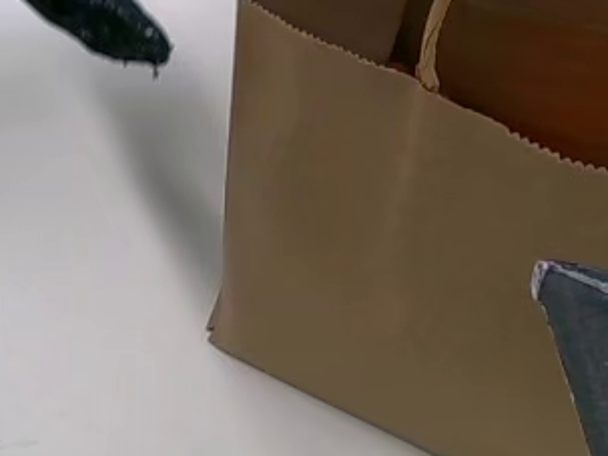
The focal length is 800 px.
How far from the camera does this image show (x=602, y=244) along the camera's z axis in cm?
19.1

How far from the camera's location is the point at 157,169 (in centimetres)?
36.5

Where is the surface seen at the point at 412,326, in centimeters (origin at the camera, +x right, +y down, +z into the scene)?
(3.1, 2.9, 24.2)

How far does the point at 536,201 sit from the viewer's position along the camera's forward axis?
0.628 feet

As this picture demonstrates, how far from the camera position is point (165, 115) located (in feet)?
1.27

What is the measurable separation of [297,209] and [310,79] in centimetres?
4.5

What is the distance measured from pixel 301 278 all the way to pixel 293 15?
3.27 inches

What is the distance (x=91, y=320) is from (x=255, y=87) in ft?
0.49

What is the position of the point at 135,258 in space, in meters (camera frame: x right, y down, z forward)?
(-0.072, 0.013, 0.334)

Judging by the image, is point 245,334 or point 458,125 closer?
point 458,125

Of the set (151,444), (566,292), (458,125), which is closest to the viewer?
(566,292)

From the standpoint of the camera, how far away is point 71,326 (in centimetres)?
31.2

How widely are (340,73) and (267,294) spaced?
96 millimetres

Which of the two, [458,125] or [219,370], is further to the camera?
[219,370]

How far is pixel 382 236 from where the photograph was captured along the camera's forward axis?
22.1cm

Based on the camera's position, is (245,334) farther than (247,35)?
Yes

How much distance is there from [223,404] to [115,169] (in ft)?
0.42

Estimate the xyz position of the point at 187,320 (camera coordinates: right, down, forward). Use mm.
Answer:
(-47, 37, 316)

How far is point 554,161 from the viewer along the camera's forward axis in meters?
0.18

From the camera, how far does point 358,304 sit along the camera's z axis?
247 millimetres

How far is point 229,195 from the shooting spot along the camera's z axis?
9.45 inches

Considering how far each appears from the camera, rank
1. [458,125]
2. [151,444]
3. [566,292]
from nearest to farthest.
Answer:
[566,292] → [458,125] → [151,444]

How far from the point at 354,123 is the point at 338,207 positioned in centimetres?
3.0
